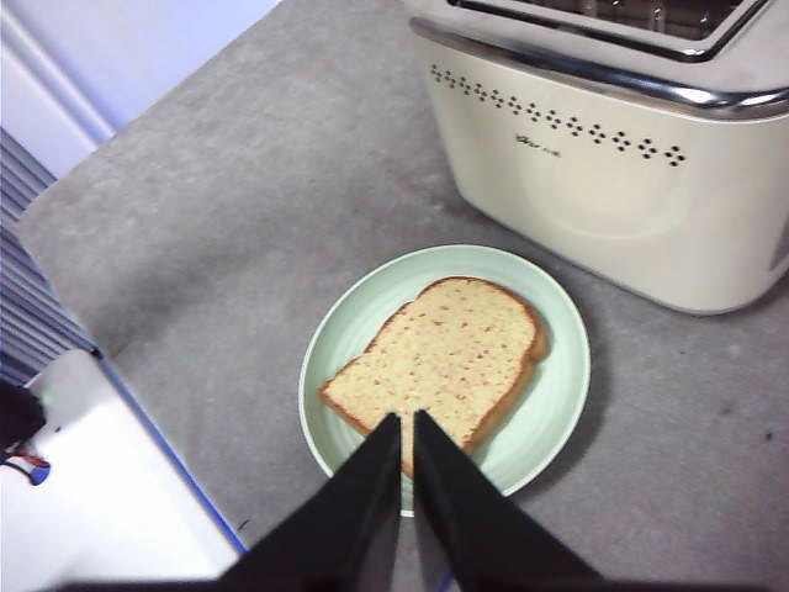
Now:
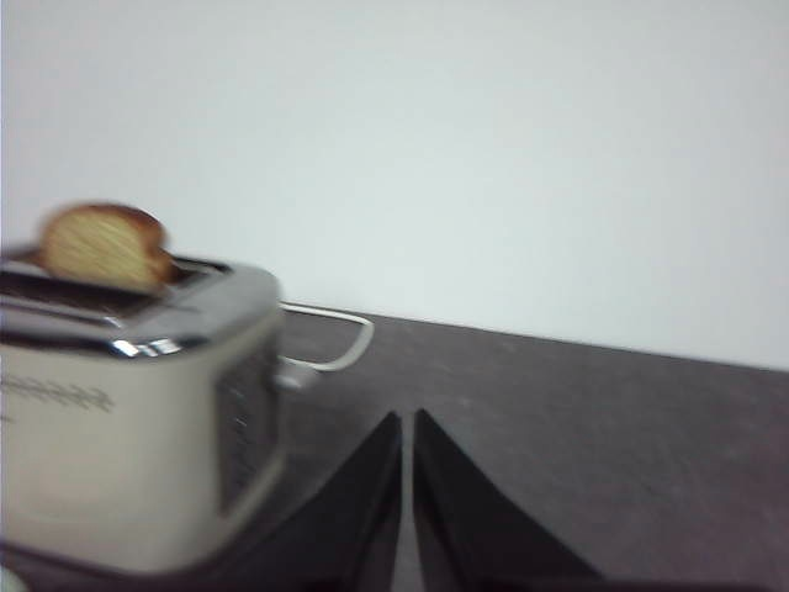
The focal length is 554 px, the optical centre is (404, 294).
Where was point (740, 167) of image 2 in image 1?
out of view
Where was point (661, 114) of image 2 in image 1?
out of view
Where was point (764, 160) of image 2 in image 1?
out of view
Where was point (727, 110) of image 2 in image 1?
out of view
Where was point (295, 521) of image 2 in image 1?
on the gripper
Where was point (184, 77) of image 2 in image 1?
out of view
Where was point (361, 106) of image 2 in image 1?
out of view
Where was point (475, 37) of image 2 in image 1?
out of view
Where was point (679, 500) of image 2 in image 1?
out of view
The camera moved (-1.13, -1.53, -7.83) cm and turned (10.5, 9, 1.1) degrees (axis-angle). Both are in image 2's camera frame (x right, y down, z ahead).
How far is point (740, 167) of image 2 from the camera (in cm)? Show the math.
Same point in image 1: out of view, so can't triangulate
Depth ≈ 63.4 cm
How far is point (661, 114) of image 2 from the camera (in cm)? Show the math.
Same point in image 1: out of view, so can't triangulate
Depth ≈ 63.6 cm
